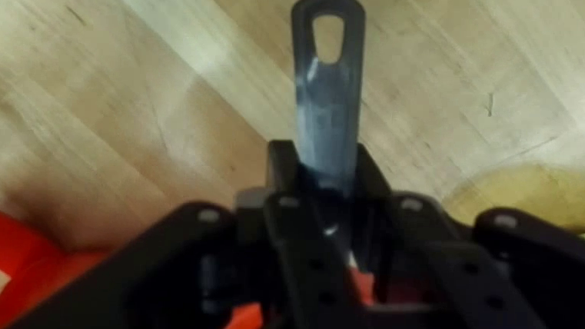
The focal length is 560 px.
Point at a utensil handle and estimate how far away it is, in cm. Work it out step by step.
Location: (330, 96)
Edges: (295, 93), (361, 93)
Span in the image = 361 - 295 = 66 px
Real span: about 1.7 cm
Distance = focal length * real span / span in the image = 560 * 1.7 / 66 = 14.4 cm
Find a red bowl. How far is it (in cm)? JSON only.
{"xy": [32, 280], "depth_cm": 24.7}
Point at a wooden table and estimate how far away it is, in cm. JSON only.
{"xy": [98, 99], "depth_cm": 24.4}
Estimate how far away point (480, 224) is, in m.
0.121
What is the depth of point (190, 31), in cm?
23.4
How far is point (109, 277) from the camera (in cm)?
9.9
